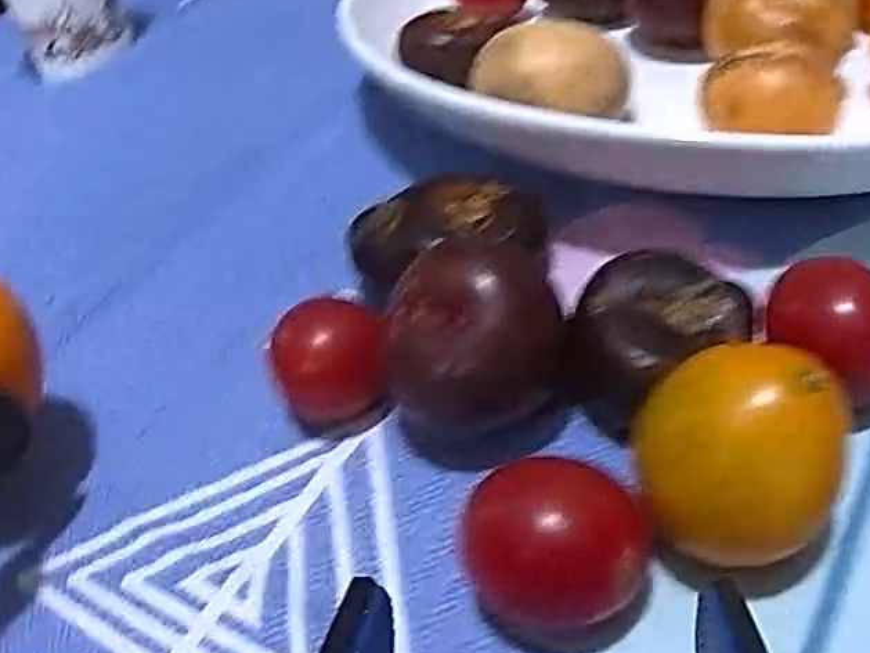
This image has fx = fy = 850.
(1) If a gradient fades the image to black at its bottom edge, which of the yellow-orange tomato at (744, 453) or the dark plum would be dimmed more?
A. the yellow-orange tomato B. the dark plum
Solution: A.
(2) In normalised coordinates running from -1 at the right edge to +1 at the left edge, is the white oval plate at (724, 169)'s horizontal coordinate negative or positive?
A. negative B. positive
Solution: A.
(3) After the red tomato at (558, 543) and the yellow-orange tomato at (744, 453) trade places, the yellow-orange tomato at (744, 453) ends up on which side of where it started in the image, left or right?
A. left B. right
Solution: A.
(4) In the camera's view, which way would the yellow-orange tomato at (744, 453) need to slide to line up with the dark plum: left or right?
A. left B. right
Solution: A.
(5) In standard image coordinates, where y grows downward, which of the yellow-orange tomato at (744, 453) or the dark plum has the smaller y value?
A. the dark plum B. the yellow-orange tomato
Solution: A.
